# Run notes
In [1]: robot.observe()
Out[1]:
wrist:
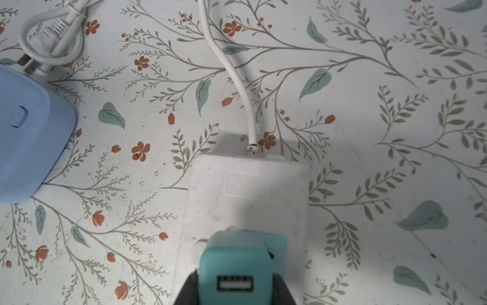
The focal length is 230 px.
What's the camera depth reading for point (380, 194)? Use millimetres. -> approximately 167 mm
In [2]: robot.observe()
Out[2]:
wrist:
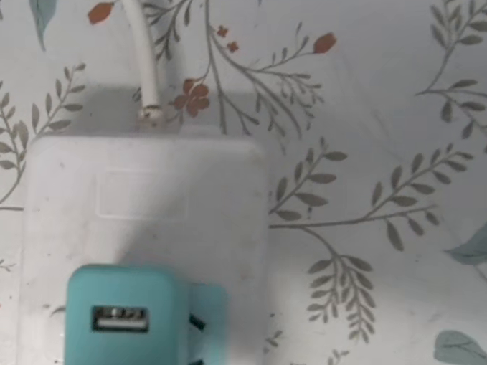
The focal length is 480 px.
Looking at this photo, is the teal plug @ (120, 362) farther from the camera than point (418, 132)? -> no
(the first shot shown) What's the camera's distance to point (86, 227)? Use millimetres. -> approximately 184 mm
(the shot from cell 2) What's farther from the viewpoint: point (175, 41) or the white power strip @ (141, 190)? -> point (175, 41)
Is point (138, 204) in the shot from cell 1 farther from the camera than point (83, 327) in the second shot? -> yes
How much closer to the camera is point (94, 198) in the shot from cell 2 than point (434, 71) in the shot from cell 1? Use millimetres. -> 37 mm
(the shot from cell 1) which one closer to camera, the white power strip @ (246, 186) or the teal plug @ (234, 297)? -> the teal plug
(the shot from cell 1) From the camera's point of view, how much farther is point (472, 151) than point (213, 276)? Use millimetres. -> approximately 89 mm
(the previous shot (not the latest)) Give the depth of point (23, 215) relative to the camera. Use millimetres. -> approximately 192 mm
